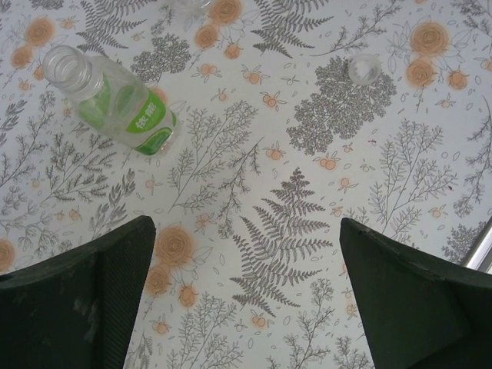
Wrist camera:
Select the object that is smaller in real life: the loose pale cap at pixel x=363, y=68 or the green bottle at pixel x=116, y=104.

the loose pale cap

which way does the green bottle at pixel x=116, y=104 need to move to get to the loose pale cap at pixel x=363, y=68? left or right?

right

